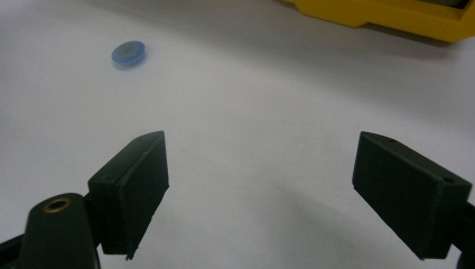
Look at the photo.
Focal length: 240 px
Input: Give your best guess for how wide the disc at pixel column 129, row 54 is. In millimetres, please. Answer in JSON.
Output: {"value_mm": 30}
